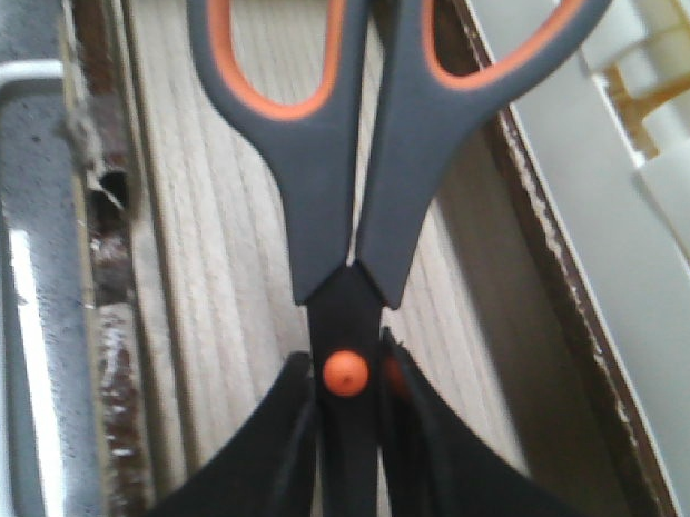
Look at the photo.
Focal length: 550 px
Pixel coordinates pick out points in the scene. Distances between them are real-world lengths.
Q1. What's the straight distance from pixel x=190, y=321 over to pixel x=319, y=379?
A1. The distance is about 11.8 cm.

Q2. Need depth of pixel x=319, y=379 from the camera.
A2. About 11.6 cm from the camera.

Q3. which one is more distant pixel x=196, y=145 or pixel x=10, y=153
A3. Pixel x=196, y=145 is farther.

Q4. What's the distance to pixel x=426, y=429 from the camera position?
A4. About 8.2 cm.

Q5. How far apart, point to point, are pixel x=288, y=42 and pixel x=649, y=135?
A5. 19.0 cm or so.

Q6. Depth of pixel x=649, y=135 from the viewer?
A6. I'd estimate 15.2 cm.

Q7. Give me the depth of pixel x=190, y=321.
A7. Approximately 22.0 cm.

